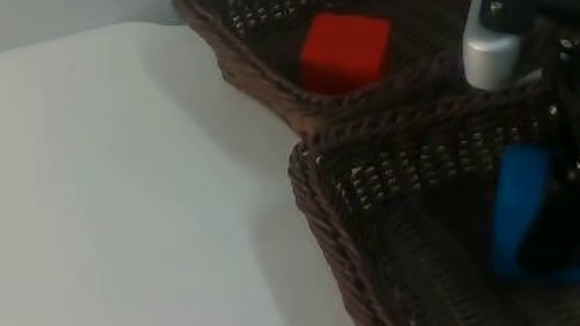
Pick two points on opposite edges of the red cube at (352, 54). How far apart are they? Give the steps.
True size ~ 5.2 cm
Edges: (303, 52), (388, 57)
Size in pixels = sqrt((388 - 303)**2 + (57 - 52)**2) = 85 px
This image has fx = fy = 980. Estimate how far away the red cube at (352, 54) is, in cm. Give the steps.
Distance = focal length * true size / size in pixels = 980 * 5.2 / 85 = 60.0 cm
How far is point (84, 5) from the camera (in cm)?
73.8
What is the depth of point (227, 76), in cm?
67.5
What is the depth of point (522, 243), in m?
0.51
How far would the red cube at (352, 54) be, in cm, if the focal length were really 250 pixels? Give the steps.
Distance = focal length * true size / size in pixels = 250 * 5.2 / 85 = 15.3 cm
